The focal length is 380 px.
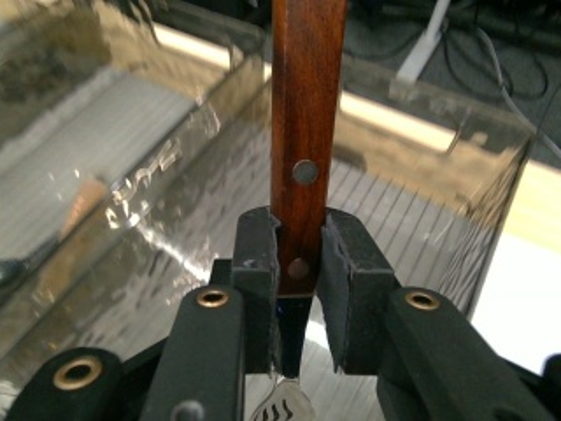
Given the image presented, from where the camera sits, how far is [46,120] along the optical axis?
31.4 cm

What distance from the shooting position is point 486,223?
212mm

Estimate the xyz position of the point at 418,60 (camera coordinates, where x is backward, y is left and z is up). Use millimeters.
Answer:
(-1342, -472, 518)

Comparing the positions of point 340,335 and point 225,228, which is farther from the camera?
point 225,228

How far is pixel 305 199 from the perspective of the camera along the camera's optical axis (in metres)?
0.089

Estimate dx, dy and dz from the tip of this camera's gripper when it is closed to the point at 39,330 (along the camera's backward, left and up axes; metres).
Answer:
(-0.043, 0.105, -0.045)

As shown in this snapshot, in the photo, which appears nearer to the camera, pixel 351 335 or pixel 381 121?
pixel 351 335

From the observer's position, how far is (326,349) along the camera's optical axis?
223 millimetres

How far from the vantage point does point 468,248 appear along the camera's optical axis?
22.3 cm

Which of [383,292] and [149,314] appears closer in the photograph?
[383,292]

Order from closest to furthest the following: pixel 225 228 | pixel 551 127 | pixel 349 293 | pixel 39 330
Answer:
pixel 349 293 → pixel 39 330 → pixel 225 228 → pixel 551 127

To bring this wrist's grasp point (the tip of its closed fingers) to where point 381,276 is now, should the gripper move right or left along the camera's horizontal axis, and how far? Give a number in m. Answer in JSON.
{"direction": "right", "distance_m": 0.017}

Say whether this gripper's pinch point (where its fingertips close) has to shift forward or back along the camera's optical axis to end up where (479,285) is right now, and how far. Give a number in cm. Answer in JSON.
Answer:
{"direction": "forward", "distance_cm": 5.7}

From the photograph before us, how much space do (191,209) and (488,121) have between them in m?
0.186

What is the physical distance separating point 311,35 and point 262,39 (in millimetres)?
199

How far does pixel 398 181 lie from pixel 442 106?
6.7 centimetres

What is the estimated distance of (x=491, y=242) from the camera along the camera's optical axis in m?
0.182

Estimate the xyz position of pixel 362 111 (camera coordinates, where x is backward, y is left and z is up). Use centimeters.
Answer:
(-27.3, -5.7, 7.0)

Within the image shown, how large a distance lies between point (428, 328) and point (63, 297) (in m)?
0.171

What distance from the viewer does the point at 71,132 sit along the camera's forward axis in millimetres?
311

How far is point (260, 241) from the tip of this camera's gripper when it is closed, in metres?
0.031

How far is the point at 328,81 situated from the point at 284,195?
2.6cm

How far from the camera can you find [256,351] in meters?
0.075

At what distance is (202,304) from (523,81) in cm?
155.3

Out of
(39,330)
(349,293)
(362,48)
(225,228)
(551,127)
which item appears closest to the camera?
(349,293)

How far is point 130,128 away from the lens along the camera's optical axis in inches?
12.27

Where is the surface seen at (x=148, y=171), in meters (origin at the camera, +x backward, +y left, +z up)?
(-0.204, 0.072, 0.022)
